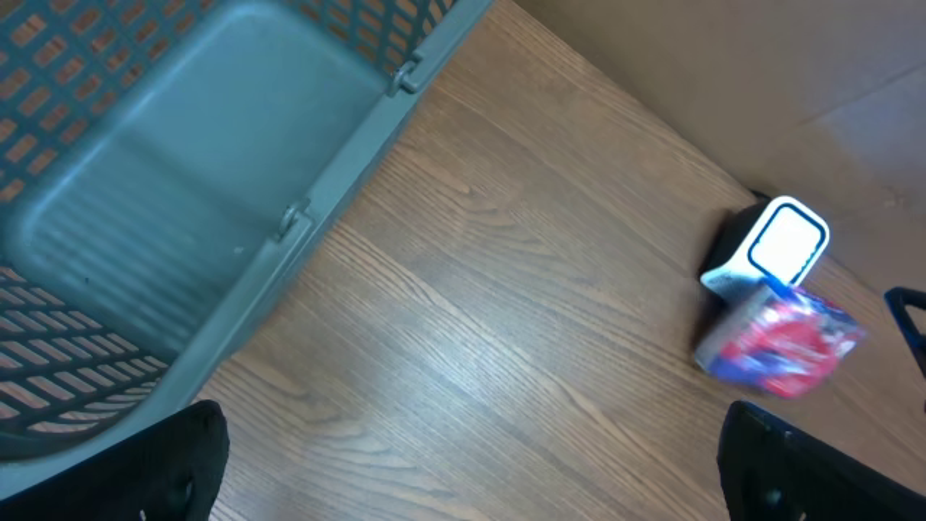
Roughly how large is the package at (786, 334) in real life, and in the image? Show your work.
Actual size ≈ 12.0 cm
Opposite edges: (744, 383), (817, 299)
Size in the image = √((817 - 744)² + (383 - 299)²) = 111 px
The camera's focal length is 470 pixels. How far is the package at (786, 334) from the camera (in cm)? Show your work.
Depth = focal length · actual size / size in the image = 470 · 12.0 / 111 = 50.8 cm
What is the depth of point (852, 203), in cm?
58.1
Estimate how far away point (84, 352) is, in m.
0.339
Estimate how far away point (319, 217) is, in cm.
24.0
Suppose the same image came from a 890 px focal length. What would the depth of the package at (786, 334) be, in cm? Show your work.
Depth = focal length · actual size / size in the image = 890 · 12.0 / 111 = 96.2 cm
